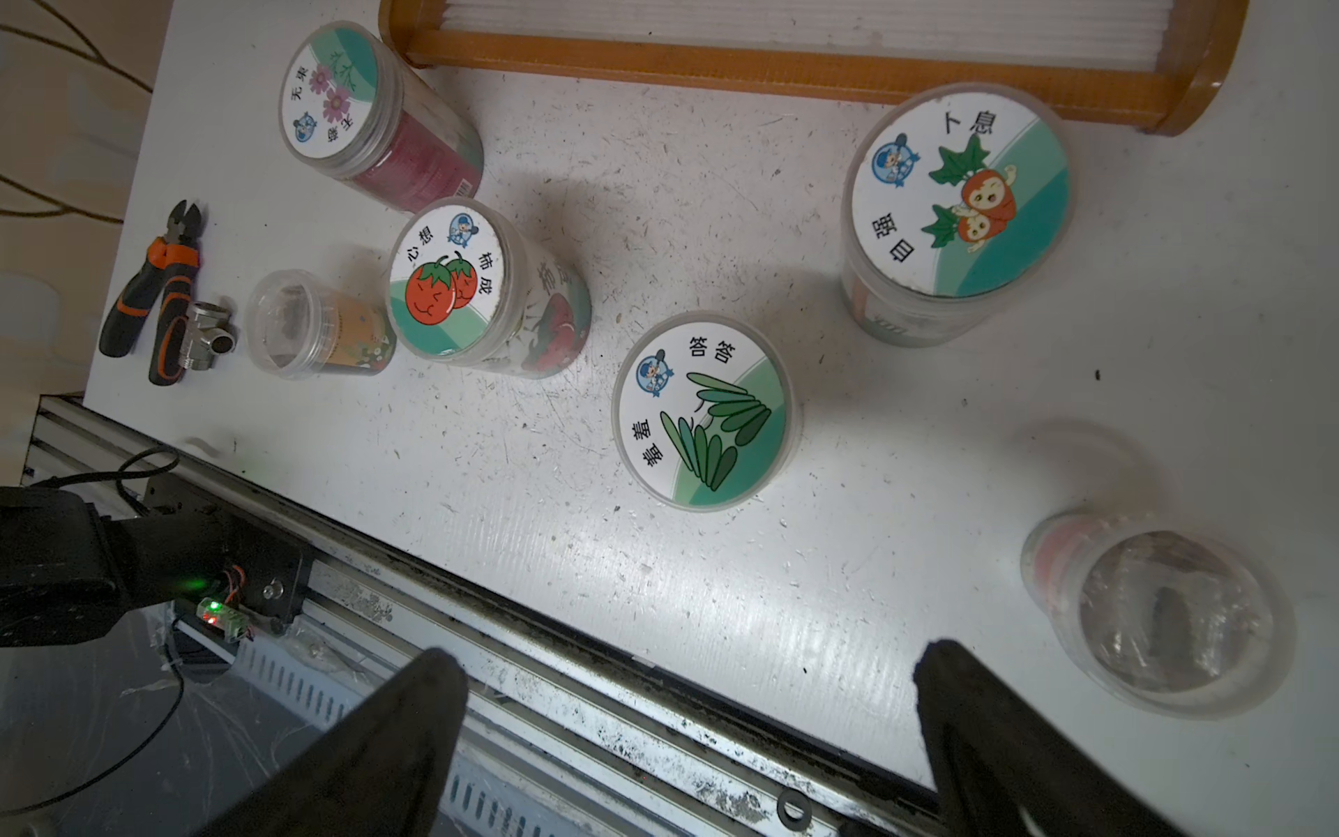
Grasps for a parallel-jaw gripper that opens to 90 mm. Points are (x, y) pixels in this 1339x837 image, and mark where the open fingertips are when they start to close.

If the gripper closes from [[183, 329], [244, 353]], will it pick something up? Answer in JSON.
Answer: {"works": false, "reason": "blocked"}

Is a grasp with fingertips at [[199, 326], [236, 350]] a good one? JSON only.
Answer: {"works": true}

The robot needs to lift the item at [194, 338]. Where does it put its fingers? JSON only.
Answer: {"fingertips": [[192, 384], [234, 297]]}

